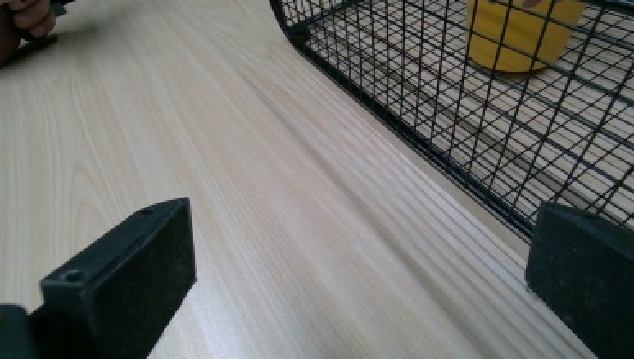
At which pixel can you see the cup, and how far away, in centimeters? (521, 33), 20 centimeters
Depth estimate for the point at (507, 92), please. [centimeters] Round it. ~22 centimeters
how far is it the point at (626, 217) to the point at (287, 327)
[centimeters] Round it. ~16 centimeters
